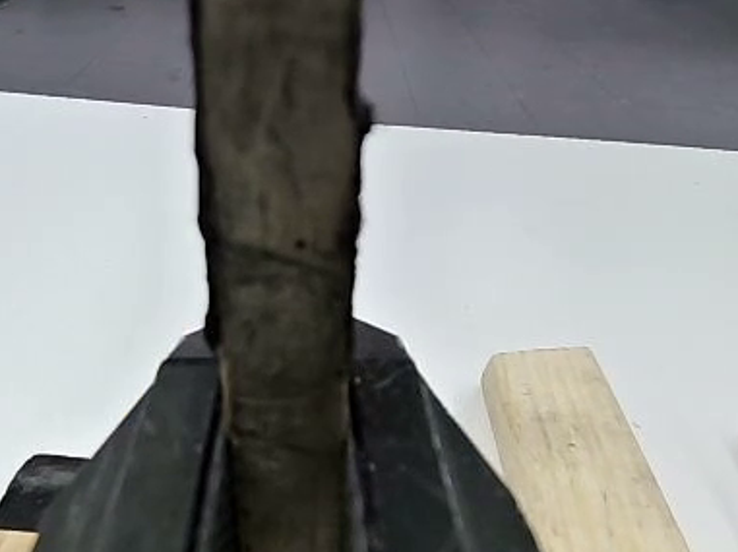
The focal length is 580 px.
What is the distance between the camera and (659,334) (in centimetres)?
26.3

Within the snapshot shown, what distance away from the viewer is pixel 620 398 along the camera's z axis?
0.227 meters

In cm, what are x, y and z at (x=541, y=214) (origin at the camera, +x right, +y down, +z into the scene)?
(9.4, -3.4, 33.8)

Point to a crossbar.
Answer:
(277,198)

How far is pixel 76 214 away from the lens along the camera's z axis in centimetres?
27.8

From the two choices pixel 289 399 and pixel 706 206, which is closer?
pixel 289 399

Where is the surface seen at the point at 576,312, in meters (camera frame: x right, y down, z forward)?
(0.090, 0.017, 0.268)

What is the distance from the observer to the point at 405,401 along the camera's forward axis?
6.9cm

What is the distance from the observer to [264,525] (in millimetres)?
65

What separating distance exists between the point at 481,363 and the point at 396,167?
16.7cm

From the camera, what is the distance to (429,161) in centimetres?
37.3

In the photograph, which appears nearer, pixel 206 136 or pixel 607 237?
pixel 206 136

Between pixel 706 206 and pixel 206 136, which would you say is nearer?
pixel 206 136

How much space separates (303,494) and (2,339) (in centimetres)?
19.2

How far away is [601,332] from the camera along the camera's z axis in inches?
10.18

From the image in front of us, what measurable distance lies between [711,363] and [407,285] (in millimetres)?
126

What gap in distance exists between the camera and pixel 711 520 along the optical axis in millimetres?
189

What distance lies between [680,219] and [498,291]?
143 millimetres
